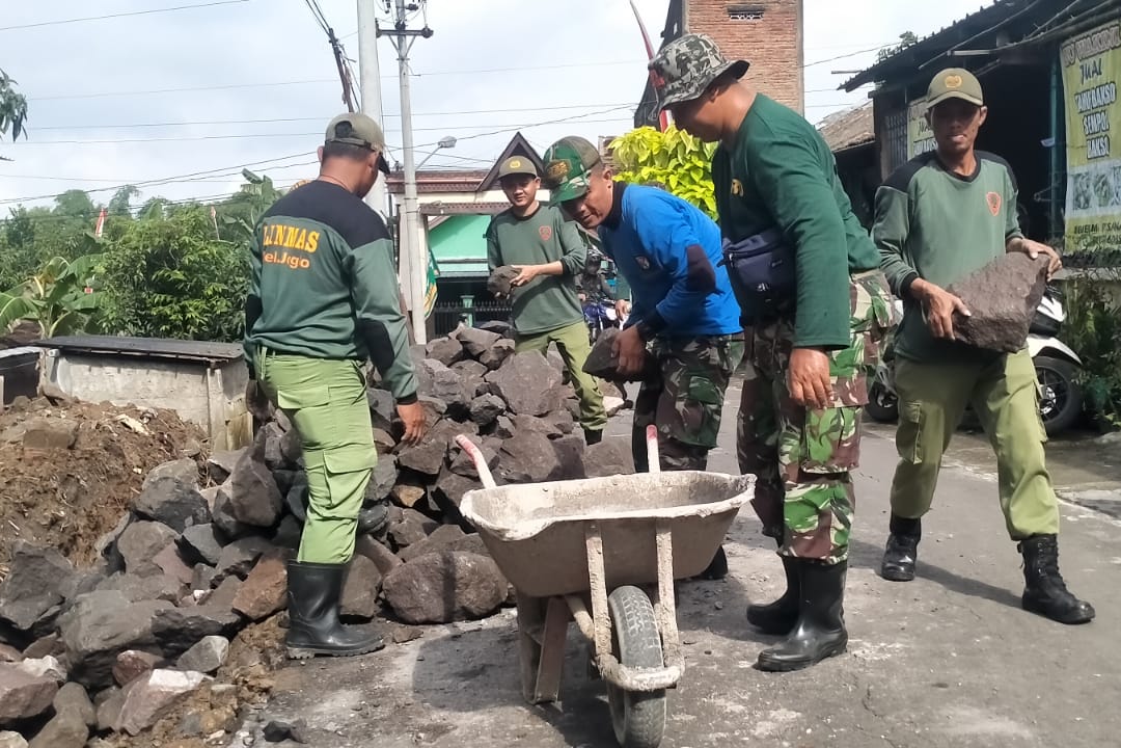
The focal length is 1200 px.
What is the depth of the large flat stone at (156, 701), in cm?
380.9
